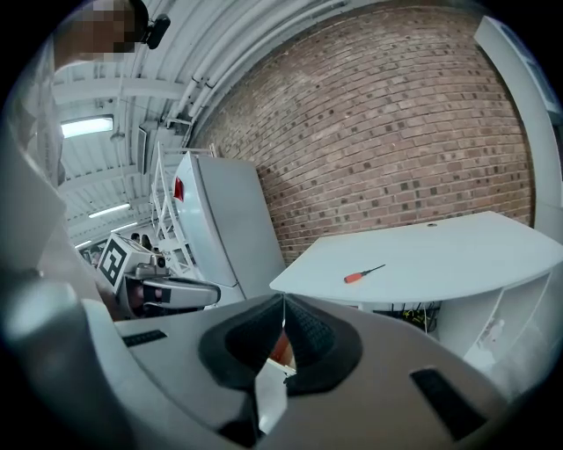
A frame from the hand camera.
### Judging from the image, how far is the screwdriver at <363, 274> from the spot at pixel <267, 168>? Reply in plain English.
The estimated distance from the spot at pixel <267, 168> to the screwdriver at <363, 274> is 1.046m.

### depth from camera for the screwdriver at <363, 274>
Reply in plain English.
The screwdriver at <363, 274> appears at a camera distance of 0.395m.

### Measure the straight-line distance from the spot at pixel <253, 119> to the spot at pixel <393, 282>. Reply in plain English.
The vector from the spot at pixel <253, 119> to the spot at pixel <393, 282> has a length of 1.493m.

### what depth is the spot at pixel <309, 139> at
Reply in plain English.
The scene depth at the spot at pixel <309, 139> is 0.825m.

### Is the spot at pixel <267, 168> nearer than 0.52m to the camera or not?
Nope.

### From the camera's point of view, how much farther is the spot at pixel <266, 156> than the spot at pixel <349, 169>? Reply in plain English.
How much farther the spot at pixel <266, 156> is than the spot at pixel <349, 169> from the camera: 0.303m.

